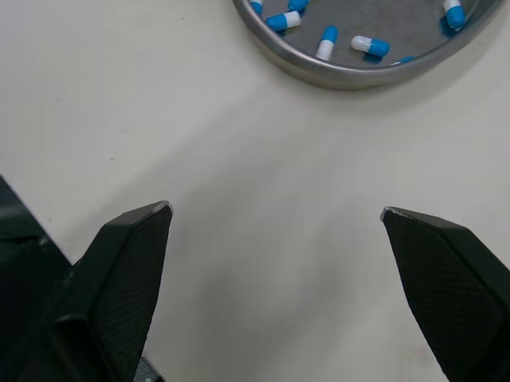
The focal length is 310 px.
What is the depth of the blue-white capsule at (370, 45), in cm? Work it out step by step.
Physical span ≈ 2.0 cm
Endpoints: (352, 40), (389, 50)
Apparent span = sqrt((389 - 352)^2 + (50 - 40)^2) = 38 px
Depth = focal length * physical span / apparent span = 310 * 2.0 / 38 = 16.3 cm
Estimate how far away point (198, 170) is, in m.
0.15
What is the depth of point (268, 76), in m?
0.17
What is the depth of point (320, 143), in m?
0.16
